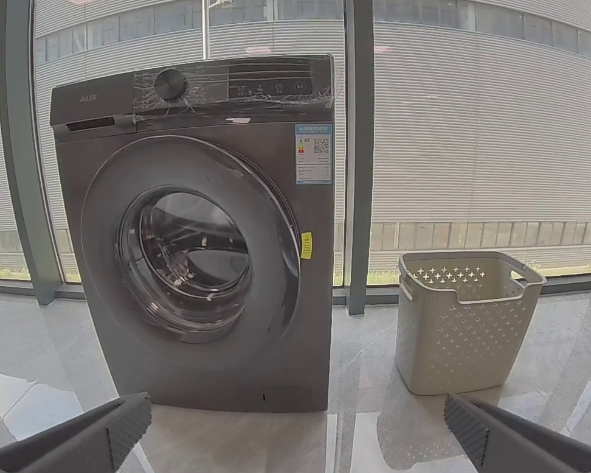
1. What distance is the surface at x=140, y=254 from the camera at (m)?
Maybe 0.643 m.
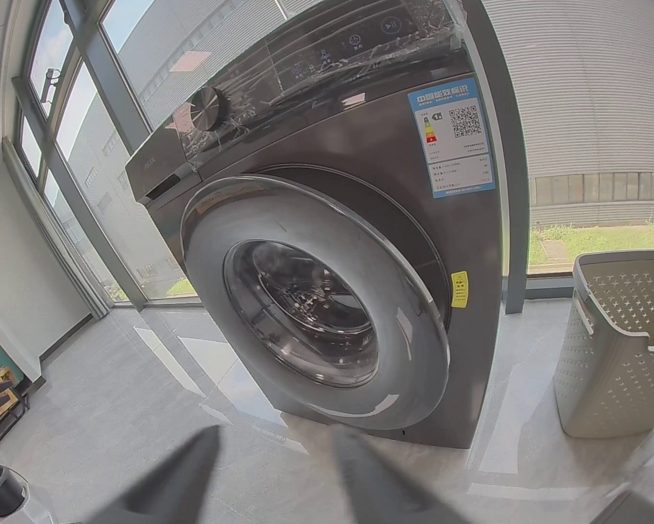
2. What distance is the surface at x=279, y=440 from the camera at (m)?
Maybe 0.644 m.
